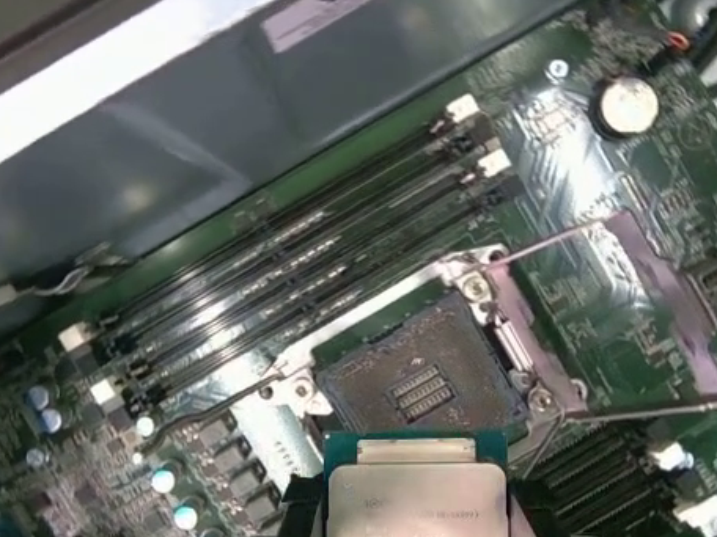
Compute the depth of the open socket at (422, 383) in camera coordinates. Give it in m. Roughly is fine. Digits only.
0.22
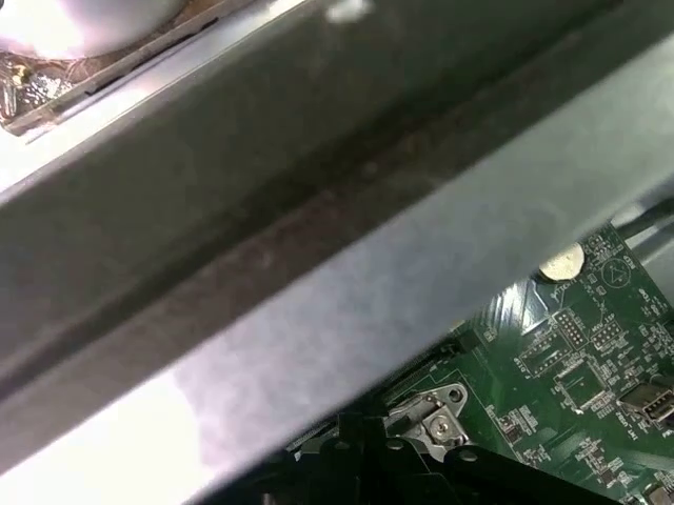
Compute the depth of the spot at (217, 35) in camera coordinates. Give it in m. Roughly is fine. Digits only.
0.21
